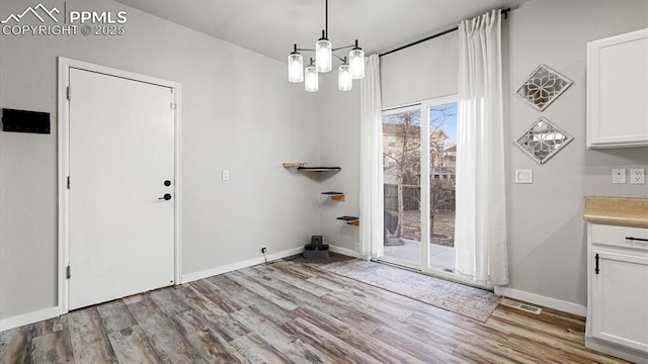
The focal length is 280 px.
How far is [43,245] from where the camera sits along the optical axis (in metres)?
2.40

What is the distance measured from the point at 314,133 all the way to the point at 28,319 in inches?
149

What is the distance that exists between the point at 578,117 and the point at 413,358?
243 centimetres

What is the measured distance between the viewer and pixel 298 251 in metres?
4.45

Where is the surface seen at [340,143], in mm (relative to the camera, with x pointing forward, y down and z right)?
(4406, -610, 261)

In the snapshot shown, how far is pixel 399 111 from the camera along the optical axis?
3.77 meters

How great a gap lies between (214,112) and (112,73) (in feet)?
3.38

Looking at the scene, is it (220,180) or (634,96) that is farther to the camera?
(220,180)

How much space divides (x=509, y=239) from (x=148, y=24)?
4.29 m

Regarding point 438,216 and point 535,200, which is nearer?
point 535,200

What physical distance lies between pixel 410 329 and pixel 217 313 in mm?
1670

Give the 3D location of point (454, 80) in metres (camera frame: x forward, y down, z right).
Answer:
(3.20, -1.16, 1.48)

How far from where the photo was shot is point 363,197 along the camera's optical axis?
3.94 meters

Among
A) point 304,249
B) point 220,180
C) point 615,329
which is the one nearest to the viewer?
point 615,329

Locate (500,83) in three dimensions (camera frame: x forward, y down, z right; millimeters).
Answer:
(2785, -976, 1746)

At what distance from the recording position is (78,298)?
2564 millimetres

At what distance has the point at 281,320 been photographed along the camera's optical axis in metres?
2.41

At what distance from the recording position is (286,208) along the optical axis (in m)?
4.30

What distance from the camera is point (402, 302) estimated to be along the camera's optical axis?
8.98ft

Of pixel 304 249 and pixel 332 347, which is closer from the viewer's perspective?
pixel 332 347

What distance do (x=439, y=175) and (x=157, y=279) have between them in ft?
11.2

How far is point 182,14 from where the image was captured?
294cm

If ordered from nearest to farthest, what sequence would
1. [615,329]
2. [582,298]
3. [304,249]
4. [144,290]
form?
[615,329] → [582,298] → [144,290] → [304,249]
